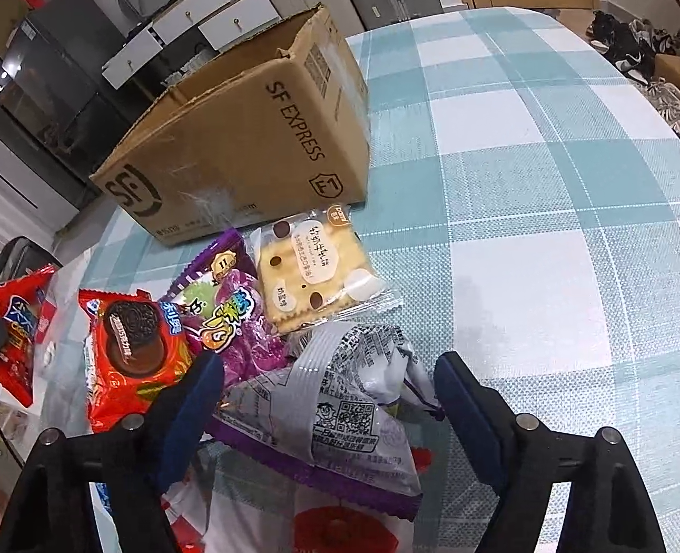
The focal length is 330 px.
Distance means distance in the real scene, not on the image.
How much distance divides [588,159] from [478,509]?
217 millimetres

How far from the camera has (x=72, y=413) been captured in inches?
10.43

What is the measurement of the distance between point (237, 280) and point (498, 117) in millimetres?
229

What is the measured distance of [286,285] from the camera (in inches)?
7.34

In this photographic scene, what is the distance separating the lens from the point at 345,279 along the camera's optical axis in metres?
0.172

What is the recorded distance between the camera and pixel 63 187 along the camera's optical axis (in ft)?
6.916

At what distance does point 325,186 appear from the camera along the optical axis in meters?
0.205

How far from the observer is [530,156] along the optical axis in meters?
0.182

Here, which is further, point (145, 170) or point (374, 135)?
point (374, 135)

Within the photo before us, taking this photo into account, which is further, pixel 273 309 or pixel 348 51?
pixel 348 51

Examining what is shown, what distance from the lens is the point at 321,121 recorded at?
161 mm

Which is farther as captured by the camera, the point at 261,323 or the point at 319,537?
the point at 261,323

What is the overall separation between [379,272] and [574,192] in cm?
13.6

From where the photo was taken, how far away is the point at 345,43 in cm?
24.0

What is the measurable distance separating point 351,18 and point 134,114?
142.3 centimetres

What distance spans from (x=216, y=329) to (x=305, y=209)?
0.104 meters

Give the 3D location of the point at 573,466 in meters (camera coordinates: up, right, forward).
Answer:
(-0.052, 0.065, 0.060)

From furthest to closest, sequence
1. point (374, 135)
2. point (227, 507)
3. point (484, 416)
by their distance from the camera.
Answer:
1. point (374, 135)
2. point (227, 507)
3. point (484, 416)

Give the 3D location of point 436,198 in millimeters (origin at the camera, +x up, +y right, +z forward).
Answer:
(50, 62, 198)

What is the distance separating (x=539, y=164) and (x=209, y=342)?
0.239 meters

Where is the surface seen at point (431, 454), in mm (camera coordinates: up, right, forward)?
(-81, 42, 127)

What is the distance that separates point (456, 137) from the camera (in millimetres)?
218

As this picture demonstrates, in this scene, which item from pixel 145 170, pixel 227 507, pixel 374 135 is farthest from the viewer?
pixel 374 135
